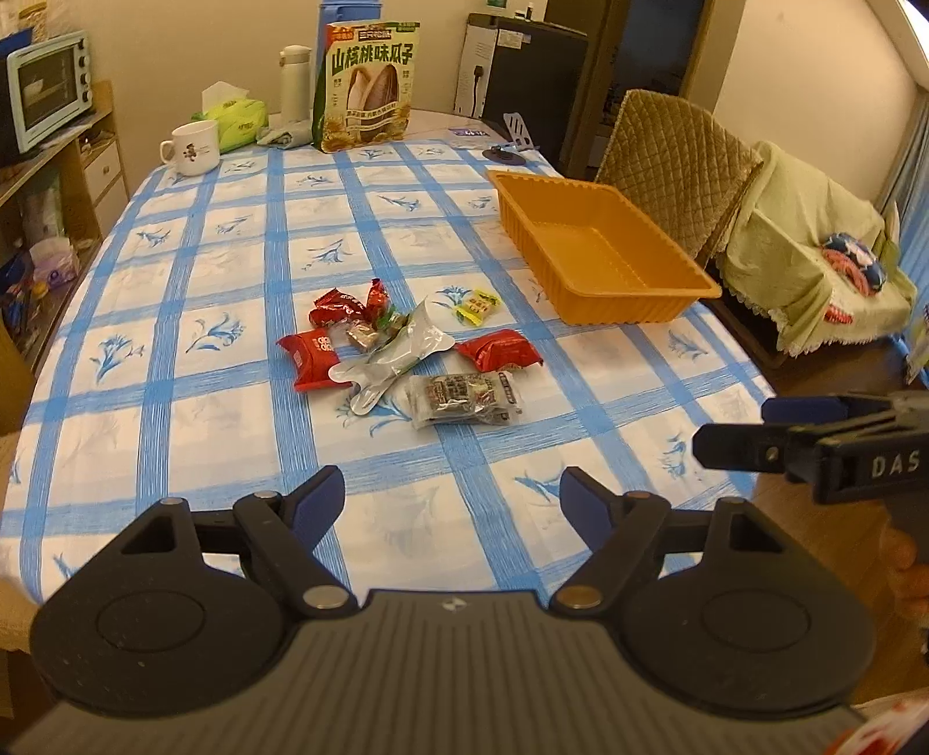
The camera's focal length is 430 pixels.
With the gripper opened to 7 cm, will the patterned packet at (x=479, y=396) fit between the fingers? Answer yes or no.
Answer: yes
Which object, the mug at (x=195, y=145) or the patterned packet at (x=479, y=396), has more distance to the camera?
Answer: the mug
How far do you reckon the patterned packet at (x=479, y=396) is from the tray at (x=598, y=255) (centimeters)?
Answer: 33.9 cm
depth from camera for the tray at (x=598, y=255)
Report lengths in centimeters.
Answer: 55.7 cm
